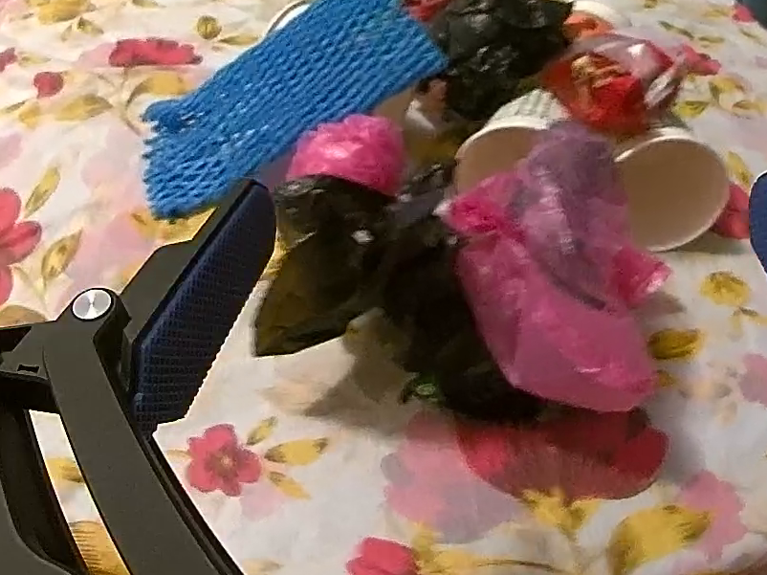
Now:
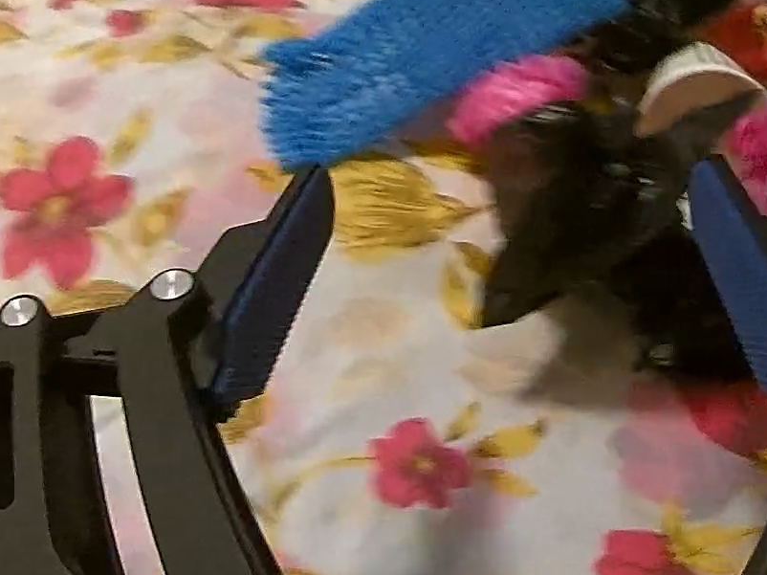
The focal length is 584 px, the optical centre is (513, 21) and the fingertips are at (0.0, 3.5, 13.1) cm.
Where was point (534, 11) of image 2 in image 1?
[360, 72]
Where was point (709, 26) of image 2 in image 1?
[547, 72]
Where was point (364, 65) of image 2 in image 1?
[224, 124]
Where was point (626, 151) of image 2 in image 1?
[364, 220]
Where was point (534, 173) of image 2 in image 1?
[288, 235]
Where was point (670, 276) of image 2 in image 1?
[436, 325]
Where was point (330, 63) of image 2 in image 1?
[197, 122]
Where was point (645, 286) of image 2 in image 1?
[415, 331]
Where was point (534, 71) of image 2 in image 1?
[347, 131]
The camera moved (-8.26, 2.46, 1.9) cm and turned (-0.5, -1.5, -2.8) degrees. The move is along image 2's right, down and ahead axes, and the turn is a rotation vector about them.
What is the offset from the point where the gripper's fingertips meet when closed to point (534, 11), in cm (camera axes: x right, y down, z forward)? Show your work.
Same point in image 1: (360, 72)
Lens distortion: small
Without the rotation = (360, 72) rotated by (0.5, 1.5, 2.8) degrees = (374, 59)
Disparity in x = 374 − 534 = -160 px
Pixels from centre = 374 − 513 = -139 px
Depth = (focal length × move right − pixels from centre × move ahead) ÷ disparity = (584 × (-8.26) − (-139) × 1.9) ÷ (-160) = (-4823.84 − (-264.1)) ÷ (-160) = -4559.74 ÷ (-160) = 28.5 cm
Right of the camera = (x − centre x) × depth ÷ focal length = (534 − 513) × 28.5 ÷ 584 = 1.0 cm
Down from the camera = (y − centre y) × depth ÷ focal length = (11 − 21) × 28.5 ÷ 584 = -0.5 cm
From the fingertips = (right, down, depth) − fingertips = (1.0, -0.5, 28.5) − (0.0, 3.5, 13.1) = (1.0, -4.0, 15.4) cm
Between the fingers? no
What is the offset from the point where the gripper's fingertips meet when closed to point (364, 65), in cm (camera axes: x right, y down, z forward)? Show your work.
Same point in image 1: (224, 124)
Lens distortion: too large to triangulate
Depth by eye ≈ 27.0 cm
Right of the camera = (x − centre x) × depth ÷ focal length = (364 − 513) × 27.0 ÷ 584 = -6.9 cm
Down from the camera = (y − centre y) × depth ÷ focal length = (65 − 21) × 27.0 ÷ 584 = 2.0 cm
From the fingertips = (right, down, depth) − fingertips = (-6.9, 2.0, 27.0) − (0.0, 3.5, 13.1) = (-6.9, -1.5, 13.9) cm
Between the fingers? no
